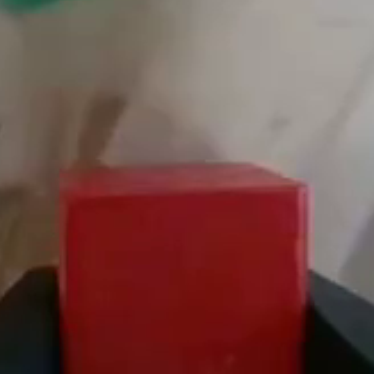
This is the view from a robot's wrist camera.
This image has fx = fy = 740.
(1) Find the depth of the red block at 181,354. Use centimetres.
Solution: 8.7 centimetres
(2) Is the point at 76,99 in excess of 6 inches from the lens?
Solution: No
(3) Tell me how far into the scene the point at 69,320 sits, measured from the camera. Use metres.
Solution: 0.085 metres
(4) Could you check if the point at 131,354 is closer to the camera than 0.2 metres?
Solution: Yes
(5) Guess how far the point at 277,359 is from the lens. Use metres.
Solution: 0.089 metres
